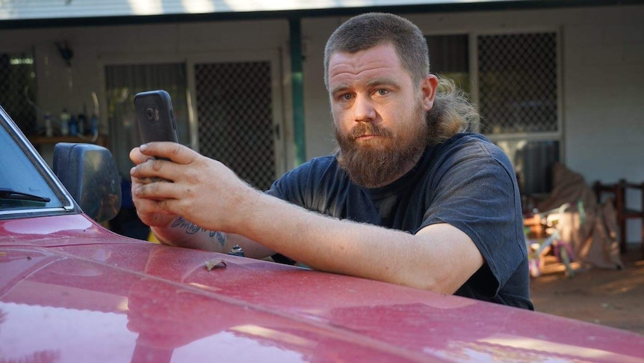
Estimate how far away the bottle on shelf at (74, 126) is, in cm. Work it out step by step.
Endpoints: (72, 114), (74, 135)
Real size ≈ 25.9 cm
Size in the image = √((74 - 72)² + (135 - 114)²) = 21 px
Focal length ≈ 700 px
Depth = focal length × real size / size in the image = 700 × 25.9 / 21 = 863.3 cm
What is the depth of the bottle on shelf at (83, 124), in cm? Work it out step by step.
Endpoints: (81, 113), (82, 135)
Real size ≈ 27.4 cm
Size in the image = √((82 - 81)² + (135 - 113)²) = 22 px
Depth = focal length × real size / size in the image = 700 × 27.4 / 22 = 871.8 cm
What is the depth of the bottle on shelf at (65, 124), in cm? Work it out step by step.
Endpoints: (65, 109), (65, 135)
Real size ≈ 32.8 cm
Size in the image = 135 - 109 = 26 px
Depth = focal length × real size / size in the image = 700 × 32.8 / 26 = 883.1 cm
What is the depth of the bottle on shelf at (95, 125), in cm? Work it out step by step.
Endpoints: (94, 113), (94, 135)
Real size ≈ 26.4 cm
Size in the image = 135 - 113 = 22 px
Depth = focal length × real size / size in the image = 700 × 26.4 / 22 = 840.0 cm
